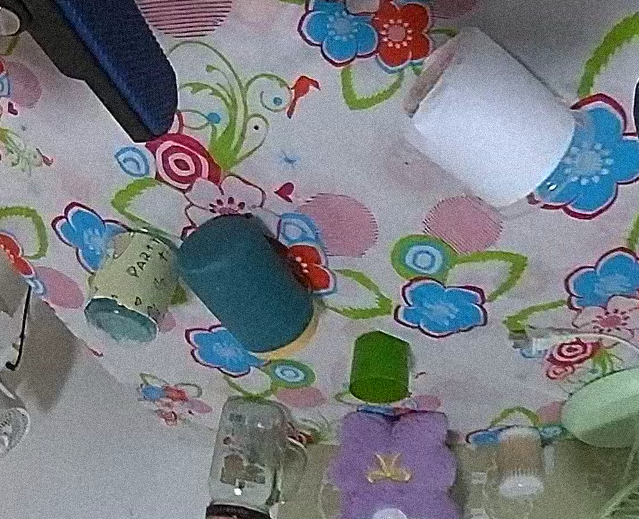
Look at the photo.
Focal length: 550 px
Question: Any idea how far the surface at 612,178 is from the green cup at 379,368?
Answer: 24.0 cm.

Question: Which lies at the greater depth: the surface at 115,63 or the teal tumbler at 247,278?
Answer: The teal tumbler at 247,278.

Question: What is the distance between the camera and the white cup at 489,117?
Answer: 23.1 cm.

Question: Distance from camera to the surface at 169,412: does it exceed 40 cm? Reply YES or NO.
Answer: YES.

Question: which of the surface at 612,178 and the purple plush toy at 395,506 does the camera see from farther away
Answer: The purple plush toy at 395,506.

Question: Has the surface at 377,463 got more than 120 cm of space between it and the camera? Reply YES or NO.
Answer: NO.

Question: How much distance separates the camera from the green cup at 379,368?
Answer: 44.8 cm.

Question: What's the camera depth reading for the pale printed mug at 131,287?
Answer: 37.6 cm.

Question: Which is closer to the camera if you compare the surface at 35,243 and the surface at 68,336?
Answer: The surface at 35,243.

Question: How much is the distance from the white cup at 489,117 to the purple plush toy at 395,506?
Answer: 43.3 cm.

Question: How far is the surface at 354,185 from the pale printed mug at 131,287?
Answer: 17.2 cm.

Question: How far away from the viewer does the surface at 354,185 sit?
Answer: 35.0 cm.

